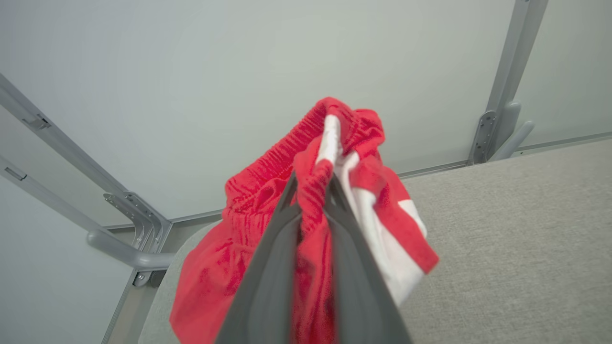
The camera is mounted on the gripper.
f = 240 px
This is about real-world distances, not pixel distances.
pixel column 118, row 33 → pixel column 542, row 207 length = 657 millimeters
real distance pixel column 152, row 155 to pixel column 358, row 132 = 633 millimeters
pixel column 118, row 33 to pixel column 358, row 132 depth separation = 288 millimeters
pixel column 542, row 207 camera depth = 229 millimeters
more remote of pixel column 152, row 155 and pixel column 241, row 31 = pixel column 152, row 155
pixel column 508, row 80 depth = 466 millimeters
